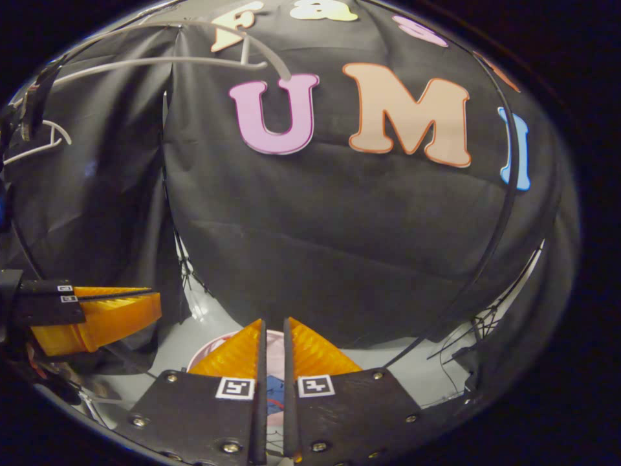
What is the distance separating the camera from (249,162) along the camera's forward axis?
22.73 inches

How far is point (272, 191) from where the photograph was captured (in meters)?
0.59

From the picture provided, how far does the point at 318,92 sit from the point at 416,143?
28.1 centimetres

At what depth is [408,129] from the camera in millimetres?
399

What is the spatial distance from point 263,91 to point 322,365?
26.08 inches

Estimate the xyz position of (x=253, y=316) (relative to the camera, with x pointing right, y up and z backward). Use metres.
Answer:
(-0.255, -0.454, -0.882)

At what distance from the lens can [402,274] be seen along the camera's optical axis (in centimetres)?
58.9

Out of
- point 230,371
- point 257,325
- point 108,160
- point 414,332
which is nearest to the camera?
point 230,371

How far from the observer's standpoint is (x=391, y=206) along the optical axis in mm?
512

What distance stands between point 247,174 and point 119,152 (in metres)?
0.46

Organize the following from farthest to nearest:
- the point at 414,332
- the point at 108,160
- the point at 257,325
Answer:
the point at 414,332
the point at 108,160
the point at 257,325

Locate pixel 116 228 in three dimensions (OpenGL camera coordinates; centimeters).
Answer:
(-65.5, 2.3, -47.4)

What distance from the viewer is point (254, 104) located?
19.09 inches

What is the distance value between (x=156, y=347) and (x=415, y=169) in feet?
4.68

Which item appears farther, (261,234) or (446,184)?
(261,234)

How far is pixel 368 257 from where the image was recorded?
1.943 feet

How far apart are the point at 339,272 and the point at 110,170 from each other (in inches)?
33.27

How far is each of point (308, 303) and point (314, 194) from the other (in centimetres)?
46.0

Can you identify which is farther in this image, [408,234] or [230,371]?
[408,234]

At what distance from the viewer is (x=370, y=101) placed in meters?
0.39

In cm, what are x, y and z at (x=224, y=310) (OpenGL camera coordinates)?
(-47.9, -51.2, -103.3)

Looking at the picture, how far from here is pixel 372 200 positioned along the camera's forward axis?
520 millimetres

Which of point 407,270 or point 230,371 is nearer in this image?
point 230,371
